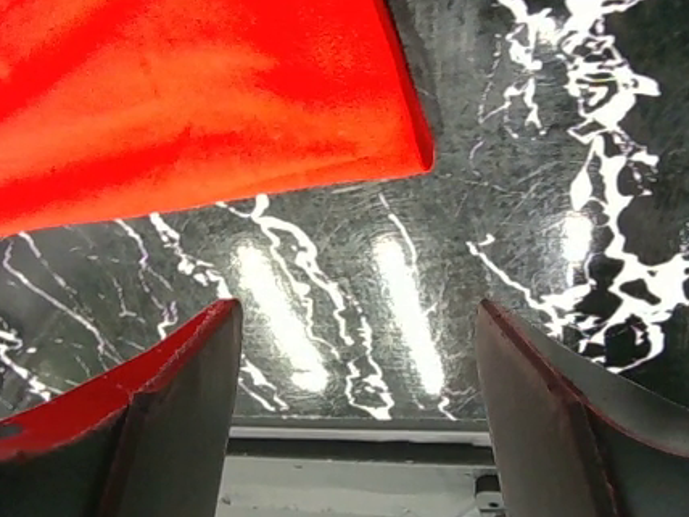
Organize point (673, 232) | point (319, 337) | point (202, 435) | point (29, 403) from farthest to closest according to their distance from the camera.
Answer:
point (29, 403) → point (319, 337) → point (673, 232) → point (202, 435)

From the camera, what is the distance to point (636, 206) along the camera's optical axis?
21.1cm

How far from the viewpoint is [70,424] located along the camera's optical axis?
0.265ft

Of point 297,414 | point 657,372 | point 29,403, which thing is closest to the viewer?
point 657,372

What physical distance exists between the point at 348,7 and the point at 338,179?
0.061 metres

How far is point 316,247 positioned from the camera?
0.850 feet

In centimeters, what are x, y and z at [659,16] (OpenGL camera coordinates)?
(8.6, 6.6, -16.6)

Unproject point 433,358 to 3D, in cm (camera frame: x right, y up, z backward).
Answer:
(4.2, -4.6, -29.4)

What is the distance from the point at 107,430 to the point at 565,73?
0.161 metres

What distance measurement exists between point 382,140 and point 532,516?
12.7 centimetres

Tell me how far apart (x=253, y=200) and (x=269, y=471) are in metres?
0.225

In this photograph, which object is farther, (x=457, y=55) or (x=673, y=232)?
(x=673, y=232)

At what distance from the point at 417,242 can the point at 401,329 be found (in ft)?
0.179

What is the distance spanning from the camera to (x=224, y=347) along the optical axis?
0.440ft

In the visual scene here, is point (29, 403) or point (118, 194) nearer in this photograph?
point (118, 194)

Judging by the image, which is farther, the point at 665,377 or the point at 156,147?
the point at 665,377

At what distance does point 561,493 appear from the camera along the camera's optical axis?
0.292ft

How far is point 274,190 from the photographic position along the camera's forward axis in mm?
229

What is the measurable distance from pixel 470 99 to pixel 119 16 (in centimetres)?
11.2

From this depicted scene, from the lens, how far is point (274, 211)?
0.250 meters

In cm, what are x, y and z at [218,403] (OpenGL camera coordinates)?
(-2.5, -2.9, -12.8)

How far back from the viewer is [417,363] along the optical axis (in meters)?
0.299

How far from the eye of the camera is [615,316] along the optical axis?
24.9 cm
